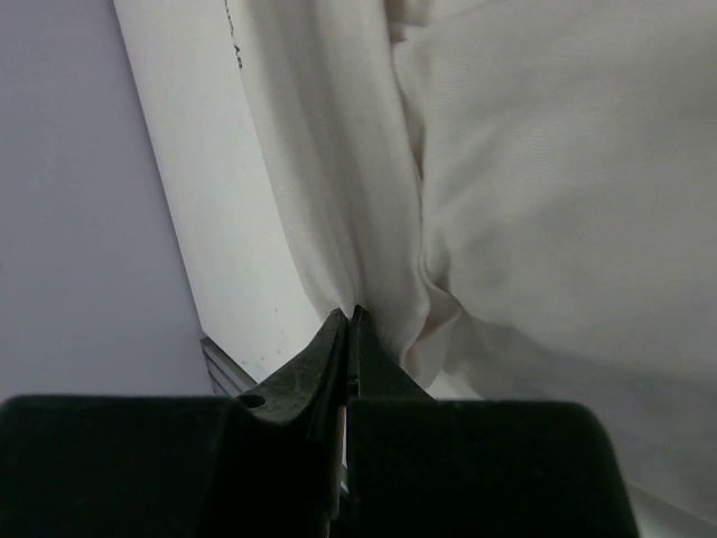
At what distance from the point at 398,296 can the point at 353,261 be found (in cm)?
1.9

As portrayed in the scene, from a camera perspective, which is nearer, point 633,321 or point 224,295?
point 633,321

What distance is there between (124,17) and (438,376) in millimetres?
468

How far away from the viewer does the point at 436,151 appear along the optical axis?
4.89 inches

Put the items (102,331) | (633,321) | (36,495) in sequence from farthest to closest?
(102,331) → (633,321) → (36,495)

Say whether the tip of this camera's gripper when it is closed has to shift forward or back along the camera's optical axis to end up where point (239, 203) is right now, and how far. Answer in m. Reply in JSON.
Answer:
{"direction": "forward", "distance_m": 0.146}

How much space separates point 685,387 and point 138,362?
533 millimetres

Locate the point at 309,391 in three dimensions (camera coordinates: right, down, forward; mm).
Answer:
(-11, 23, 80)

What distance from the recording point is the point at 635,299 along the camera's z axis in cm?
9.0

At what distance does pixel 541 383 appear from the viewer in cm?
12.0

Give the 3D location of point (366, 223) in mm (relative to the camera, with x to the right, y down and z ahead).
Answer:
(0, -14, 147)

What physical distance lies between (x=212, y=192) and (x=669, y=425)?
32.2cm

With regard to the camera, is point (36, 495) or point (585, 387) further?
point (585, 387)

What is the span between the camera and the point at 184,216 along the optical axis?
45.0cm

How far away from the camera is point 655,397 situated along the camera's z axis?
9.3cm

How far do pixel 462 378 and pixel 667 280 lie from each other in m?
0.08

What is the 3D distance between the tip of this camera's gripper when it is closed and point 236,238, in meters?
0.20

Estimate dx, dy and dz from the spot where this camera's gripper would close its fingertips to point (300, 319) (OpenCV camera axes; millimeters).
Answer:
(-34, 13, 112)

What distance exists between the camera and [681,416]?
8.9cm

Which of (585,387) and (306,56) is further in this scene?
(306,56)

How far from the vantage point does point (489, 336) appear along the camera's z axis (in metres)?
0.13

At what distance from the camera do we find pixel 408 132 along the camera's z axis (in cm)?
13.3

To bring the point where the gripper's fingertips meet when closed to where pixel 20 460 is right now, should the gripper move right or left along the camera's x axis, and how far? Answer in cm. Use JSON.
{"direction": "left", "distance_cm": 1.9}

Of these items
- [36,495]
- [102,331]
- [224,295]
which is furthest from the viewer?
[102,331]

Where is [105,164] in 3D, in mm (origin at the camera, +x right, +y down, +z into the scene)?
(-275, -108, 458)

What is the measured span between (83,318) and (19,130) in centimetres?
19.4

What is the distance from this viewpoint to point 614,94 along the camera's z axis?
0.08m
